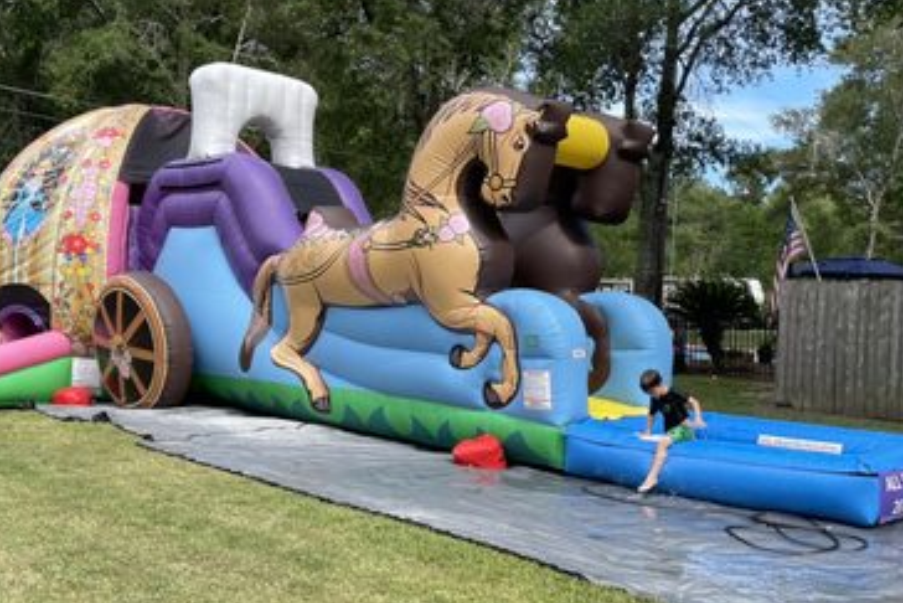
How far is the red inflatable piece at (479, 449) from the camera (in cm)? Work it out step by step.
Edges: (451, 452), (505, 452)
Actual size ≈ 37.4 cm
Size in the image = 505 − 451 = 54 px
Focal length ≈ 1080 px
Distance = focal length × actual size ÷ size in the image = 1080 × 37.4 ÷ 54 = 748.0 cm
